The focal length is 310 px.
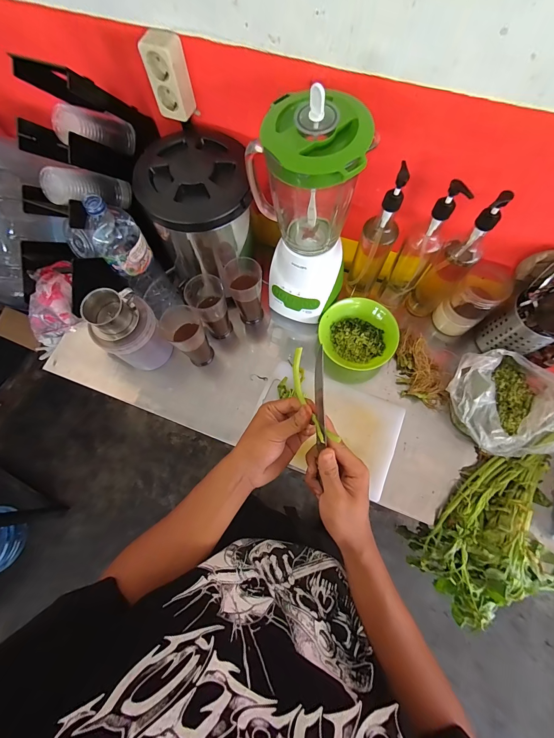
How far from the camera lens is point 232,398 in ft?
2.340

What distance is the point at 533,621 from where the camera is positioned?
115.3 centimetres

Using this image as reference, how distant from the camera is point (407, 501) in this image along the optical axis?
2.010 ft

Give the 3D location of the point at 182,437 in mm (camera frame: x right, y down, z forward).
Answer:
(-444, 323, 1445)

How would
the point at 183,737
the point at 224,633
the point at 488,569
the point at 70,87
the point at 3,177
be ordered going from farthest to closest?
the point at 3,177 → the point at 488,569 → the point at 70,87 → the point at 224,633 → the point at 183,737

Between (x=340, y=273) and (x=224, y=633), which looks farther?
(x=340, y=273)

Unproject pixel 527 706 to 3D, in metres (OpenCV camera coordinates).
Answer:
(0.888, 1.199, 1.090)

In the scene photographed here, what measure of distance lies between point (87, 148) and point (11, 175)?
352mm

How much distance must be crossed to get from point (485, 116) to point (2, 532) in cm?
179.7

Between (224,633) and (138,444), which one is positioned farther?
(138,444)

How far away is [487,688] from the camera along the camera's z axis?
110.4 centimetres

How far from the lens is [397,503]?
612mm

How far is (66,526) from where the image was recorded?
1.347 metres

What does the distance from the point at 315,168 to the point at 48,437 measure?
170.3 cm

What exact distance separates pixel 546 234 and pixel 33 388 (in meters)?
2.002

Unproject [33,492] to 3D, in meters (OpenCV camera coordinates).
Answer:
(-1.132, 0.574, 1.427)

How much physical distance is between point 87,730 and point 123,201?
0.738 metres

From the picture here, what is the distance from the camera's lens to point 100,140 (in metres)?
0.549

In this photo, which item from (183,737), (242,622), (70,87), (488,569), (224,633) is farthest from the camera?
(488,569)

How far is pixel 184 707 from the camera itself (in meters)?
0.209

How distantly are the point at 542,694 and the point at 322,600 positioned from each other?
1.431 metres

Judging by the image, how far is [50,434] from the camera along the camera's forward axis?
149.5 centimetres

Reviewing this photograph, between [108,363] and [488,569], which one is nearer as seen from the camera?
[488,569]
